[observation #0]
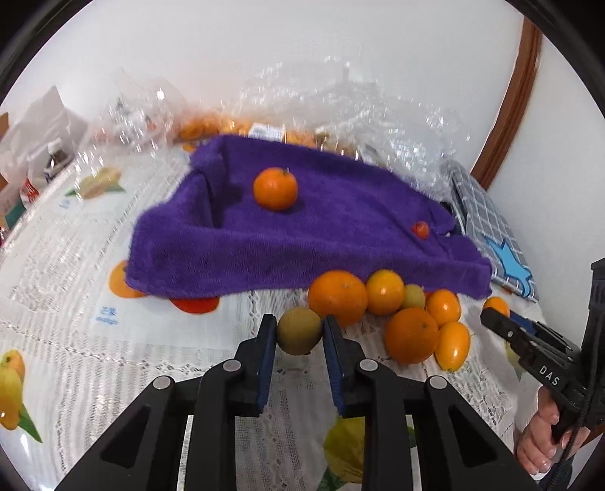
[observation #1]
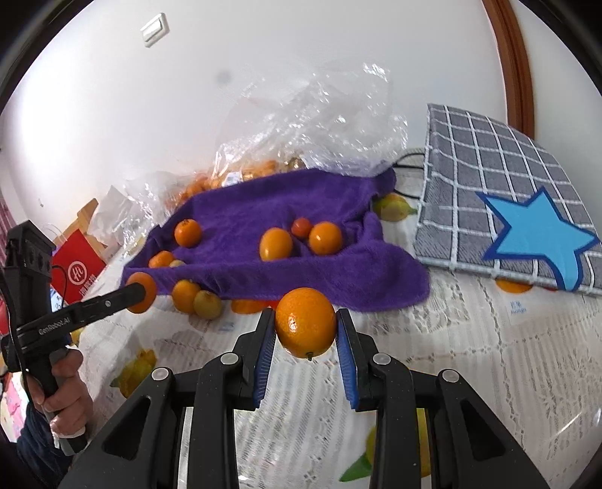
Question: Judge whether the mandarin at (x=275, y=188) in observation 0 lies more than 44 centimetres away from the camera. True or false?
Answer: False

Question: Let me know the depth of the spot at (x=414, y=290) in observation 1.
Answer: Somewhere near 16 centimetres.

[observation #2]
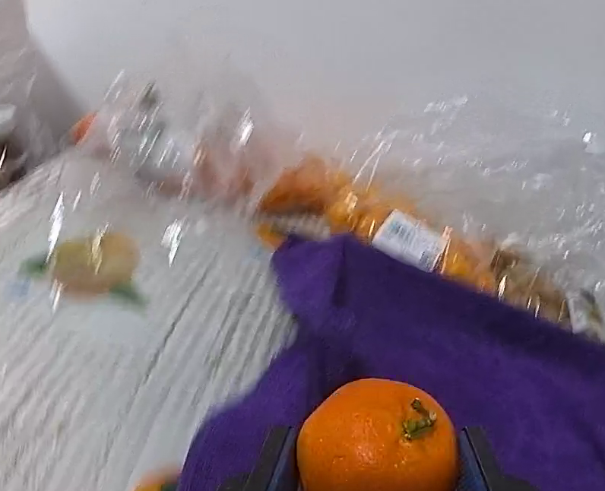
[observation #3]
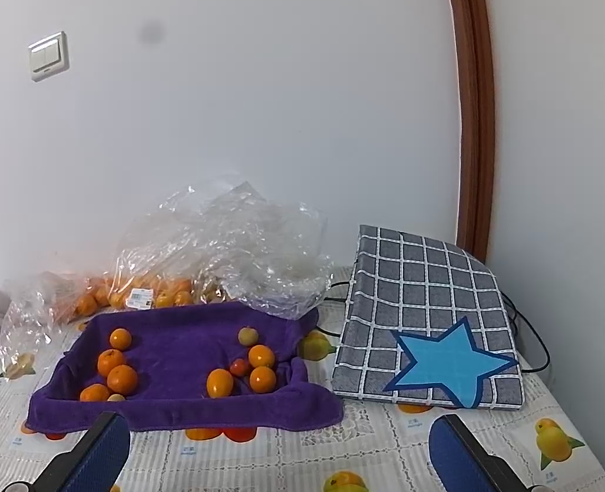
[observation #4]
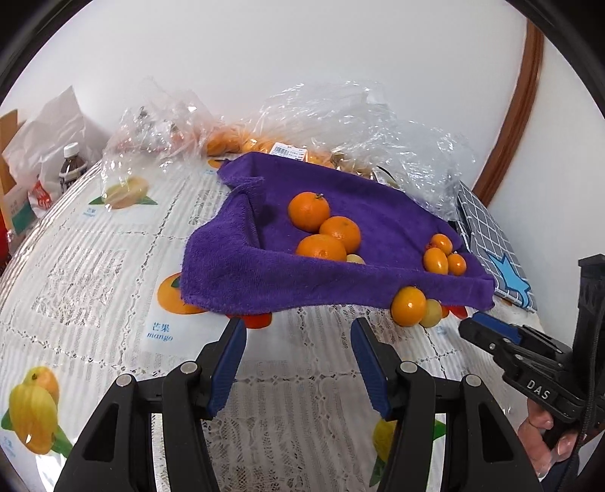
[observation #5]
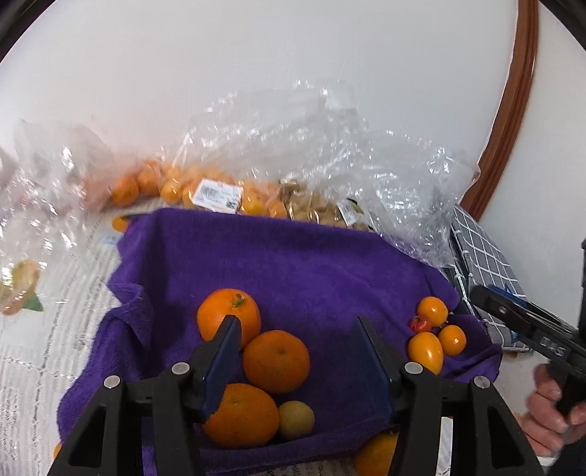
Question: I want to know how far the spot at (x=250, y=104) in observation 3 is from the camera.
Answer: Roughly 62 centimetres.

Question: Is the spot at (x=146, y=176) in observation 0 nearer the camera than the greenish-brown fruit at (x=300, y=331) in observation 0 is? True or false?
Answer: False

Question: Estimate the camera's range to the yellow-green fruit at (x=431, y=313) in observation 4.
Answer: I'd estimate 18 centimetres.

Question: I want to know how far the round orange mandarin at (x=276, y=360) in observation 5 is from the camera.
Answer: 13 centimetres, roughly.

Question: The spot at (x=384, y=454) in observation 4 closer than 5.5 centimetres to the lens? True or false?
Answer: False

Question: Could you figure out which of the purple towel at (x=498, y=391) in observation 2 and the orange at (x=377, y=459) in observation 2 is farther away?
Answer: The purple towel, by depth.

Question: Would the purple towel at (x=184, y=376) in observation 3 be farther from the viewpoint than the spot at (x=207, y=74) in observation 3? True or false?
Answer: False

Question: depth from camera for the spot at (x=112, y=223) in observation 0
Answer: That's 16 centimetres.

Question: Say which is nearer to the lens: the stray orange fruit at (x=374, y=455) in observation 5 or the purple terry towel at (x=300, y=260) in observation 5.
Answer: the stray orange fruit

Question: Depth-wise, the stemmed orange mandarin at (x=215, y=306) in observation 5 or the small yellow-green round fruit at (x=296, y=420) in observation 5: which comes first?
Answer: Pretty sure it's the small yellow-green round fruit.

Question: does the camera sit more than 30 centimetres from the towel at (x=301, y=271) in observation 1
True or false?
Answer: False

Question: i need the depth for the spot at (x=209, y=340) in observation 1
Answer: Estimated at 19 centimetres.

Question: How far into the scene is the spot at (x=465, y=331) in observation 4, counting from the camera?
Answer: About 16 centimetres from the camera.

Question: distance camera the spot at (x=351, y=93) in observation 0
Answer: Close to 35 centimetres.

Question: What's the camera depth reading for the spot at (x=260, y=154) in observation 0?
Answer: 28 centimetres from the camera.

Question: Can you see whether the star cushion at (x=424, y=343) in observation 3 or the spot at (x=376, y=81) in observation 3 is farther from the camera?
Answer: The spot at (x=376, y=81) in observation 3.

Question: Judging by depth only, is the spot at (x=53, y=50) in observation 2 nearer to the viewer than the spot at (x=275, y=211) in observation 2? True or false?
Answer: False

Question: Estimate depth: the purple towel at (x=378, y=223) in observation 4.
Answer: That's 31 centimetres.

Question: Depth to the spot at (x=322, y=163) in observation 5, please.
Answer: 34 centimetres.

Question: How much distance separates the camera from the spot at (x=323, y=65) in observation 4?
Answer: That's 34 centimetres.

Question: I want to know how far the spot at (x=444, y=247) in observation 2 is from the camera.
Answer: About 39 centimetres.

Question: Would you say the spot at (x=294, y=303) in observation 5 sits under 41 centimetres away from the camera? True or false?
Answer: True

